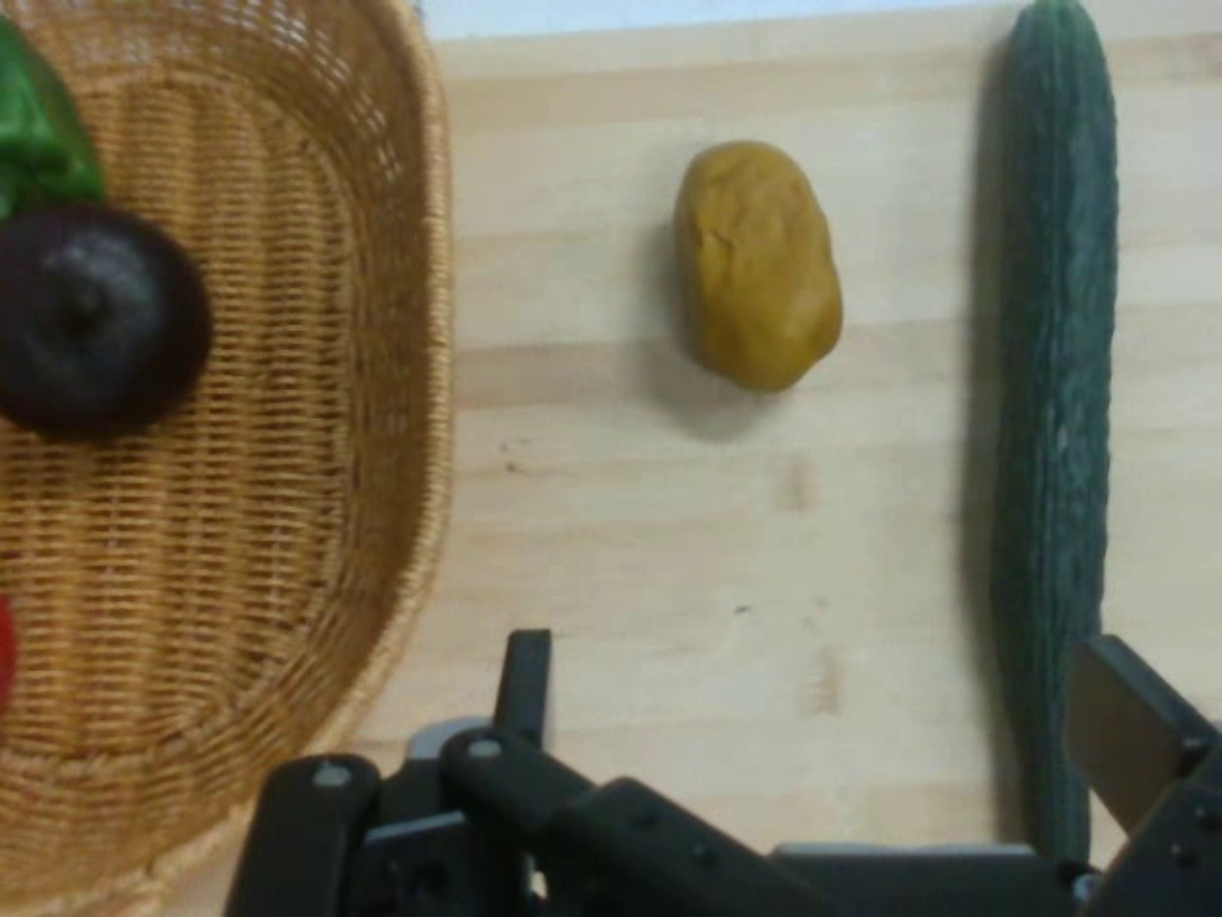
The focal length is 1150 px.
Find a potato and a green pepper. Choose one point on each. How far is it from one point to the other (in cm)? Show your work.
Potato: pixel (753, 237), depth: about 39.3 cm
Green pepper: pixel (48, 157), depth: about 40.5 cm
Gap in the image plane: about 24.6 cm
Depth gap = 40.5 - 39.3 = 1.2 cm
Distance = sqrt(gap in the image plane^2 + depth gap^2) = sqrt(24.6^2 + 1.2^2) = 24.6 cm
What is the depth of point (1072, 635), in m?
0.386
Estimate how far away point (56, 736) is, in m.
0.393
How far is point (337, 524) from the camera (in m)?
0.413
